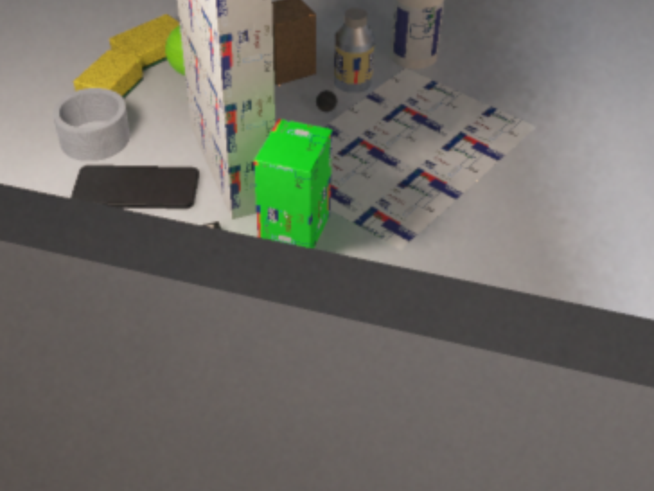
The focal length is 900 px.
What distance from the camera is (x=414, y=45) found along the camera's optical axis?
1.25 meters

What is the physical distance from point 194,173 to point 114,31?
0.37 meters

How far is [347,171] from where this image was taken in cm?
111.6

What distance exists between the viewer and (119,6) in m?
1.39

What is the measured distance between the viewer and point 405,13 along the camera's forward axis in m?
1.22

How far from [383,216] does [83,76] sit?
45.9 cm

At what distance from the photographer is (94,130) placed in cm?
109.1

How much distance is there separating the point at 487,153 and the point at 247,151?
13.00 inches

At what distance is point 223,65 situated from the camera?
2.954 ft

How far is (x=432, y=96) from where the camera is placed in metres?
1.23

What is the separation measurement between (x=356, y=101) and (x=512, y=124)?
208 millimetres

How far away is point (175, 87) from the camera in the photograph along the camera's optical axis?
1.24m

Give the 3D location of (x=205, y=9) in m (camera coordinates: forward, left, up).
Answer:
(0.900, 0.123, 0.239)

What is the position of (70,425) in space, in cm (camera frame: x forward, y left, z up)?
(28.5, 8.2, -5.8)

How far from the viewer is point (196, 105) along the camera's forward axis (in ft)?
3.58

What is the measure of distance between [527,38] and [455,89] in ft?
0.57

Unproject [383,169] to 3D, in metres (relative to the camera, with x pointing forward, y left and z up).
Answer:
(1.120, -0.070, 0.094)
